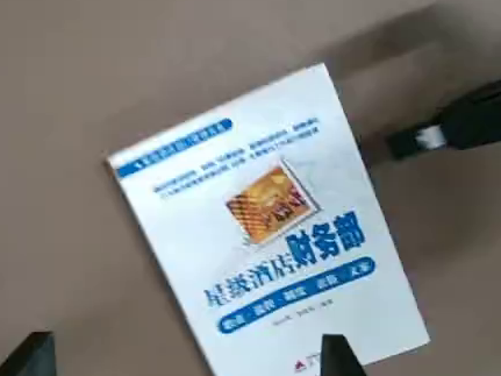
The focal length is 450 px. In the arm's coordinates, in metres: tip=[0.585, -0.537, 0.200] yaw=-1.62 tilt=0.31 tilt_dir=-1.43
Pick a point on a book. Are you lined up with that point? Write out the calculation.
Book: pixel (278, 224)
Where the gripper would land: (131, 243)
Gap right in the image ≈ 0.109 m
Gap up in the image ≈ 0.014 m
Image right, in the arm's axes = (cos(yaw), sin(yaw)) = (cos(-1.62), sin(-1.62)) = (-0.049, -0.999)
Image up, in the arm's axes = (-sin(yaw), cos(yaw)) = (0.999, -0.049)
Move = gap right × image right + gap up × image up = 0.109 × (-0.049, -0.999) + 0.014 × (0.999, -0.049) = (0.009, -0.110) m
Goal = tip + move = (0.585, -0.537) + (0.009, -0.110) = (0.594, -0.647) m
Distance to move = √(0.009² + (-0.110)²) = 0.110 m
Lined up (within 0.02 m)? 0.110 ≥ 0.02, so no
